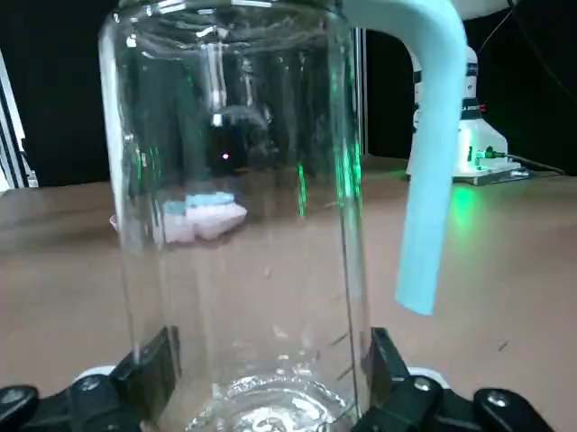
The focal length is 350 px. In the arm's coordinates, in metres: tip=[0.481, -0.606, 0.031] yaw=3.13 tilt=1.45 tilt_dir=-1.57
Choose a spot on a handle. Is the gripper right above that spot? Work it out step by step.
Handle: at (427, 26)
Where the gripper would land: (279, 397)
Error right in the image ≈ 0.060 m
Error up in the image ≈ -0.024 m (measured in the arm's xy plane; from this camera angle, the point appears above the landing spot)
Image right, in the arm's axes = (cos(yaw), sin(yaw)) = (cos(3.13), sin(3.13)) = (-1.000, 0.012)
Image up, in the arm's axes = (-sin(yaw), cos(yaw)) = (-0.012, -1.000)
Move = error right × image right + error up × image up = 0.060 × (-1.000, 0.012) + (-0.024) × (-0.012, -1.000) = (-0.060, 0.025) m
New position = tip + move = (0.481, -0.606) + (-0.060, 0.025) = (0.421, -0.581) m
Distance to move = √((-0.060)² + 0.025²) = 0.065 m
Lined up (within 0.02 m)? 0.065 ≥ 0.02, so no
